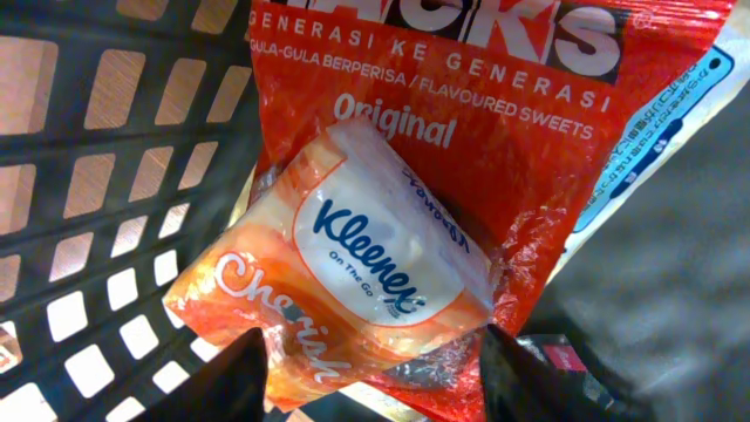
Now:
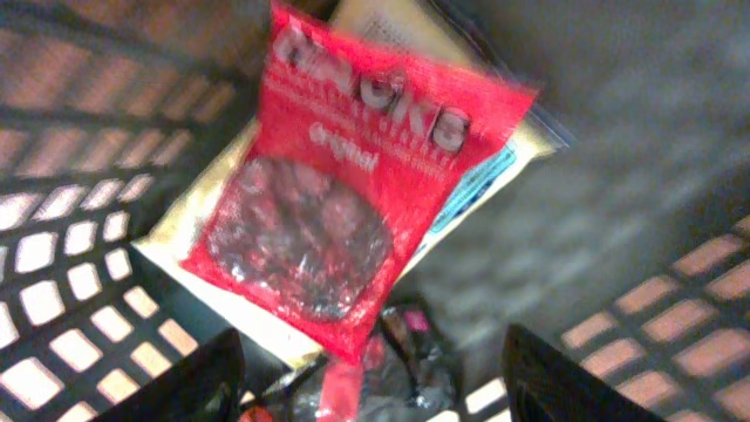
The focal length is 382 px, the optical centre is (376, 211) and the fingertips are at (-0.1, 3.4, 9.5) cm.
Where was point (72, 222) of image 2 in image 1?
[105, 272]
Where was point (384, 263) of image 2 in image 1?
[500, 301]
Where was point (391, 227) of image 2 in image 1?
[503, 239]
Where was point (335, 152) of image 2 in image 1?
[381, 131]
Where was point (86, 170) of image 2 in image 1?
[89, 214]
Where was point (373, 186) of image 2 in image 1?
[457, 174]
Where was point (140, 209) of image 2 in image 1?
[191, 242]
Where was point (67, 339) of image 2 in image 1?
[124, 409]
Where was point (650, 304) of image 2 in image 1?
out of view
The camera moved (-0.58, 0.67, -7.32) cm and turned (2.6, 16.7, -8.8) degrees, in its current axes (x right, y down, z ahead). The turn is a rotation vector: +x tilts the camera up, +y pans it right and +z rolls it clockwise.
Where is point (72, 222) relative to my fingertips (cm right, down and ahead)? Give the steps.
Same point in image 1: (105, 272)
Lens distortion: small
With the camera's turn undone = (105, 272) rotated by (-2.6, -16.7, 8.8) degrees = (-128, 246)
Disparity in x = -128 - 72 = -200 px
Pixels from centre = -128 - 376 = -504 px
Depth = (focal length · move right - pixels from centre · move ahead) / disparity = (382 · (-0.58) - (-504) · (-7.32)) / (-200) = (-221.56 - 3689.28) / (-200) = -3910.84 / (-200) = 19.6 cm
Right of the camera ≈ -15.8 cm
Down from the camera ≈ 0.5 cm
From the fingertips = (right, down, depth) - fingertips = (-15.8, 0.5, 19.6) - (-0.1, 3.4, 9.5) = (-15.7, -2.9, 10.1) cm
Between the fingers? no
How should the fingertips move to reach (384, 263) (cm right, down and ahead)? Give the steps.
Same point in image 1: (500, 301)
Lens distortion: small
With the camera's turn undone = (500, 301) rotated by (-2.6, -16.7, 8.8) degrees = (370, 324)
Disparity in y = 324 - 263 = 61 px
Pixels from centre = 324 - 211 = 113 px
Depth = (focal length · move down - pixels from centre · move ahead) / disparity = (382 · 0.67 - 113 · (-7.32)) / 61 = (255.94 - (-827.16)) / 61 = 1083.1 / 61 = 17.8 cm
Right of the camera = (x - centre x) · depth / focal length = (384 - 376) · 17.8 / 382 = 0.4 cm
Down from the camera = (y - centre y) · depth / focal length = (263 - 211) · 17.8 / 382 = 2.4 cm
From the fingertips = (right, down, depth) - fingertips = (0.4, 2.4, 17.8) - (-0.1, 3.4, 9.5) = (0.5, -1.0, 8.3) cm
Between the fingers? no
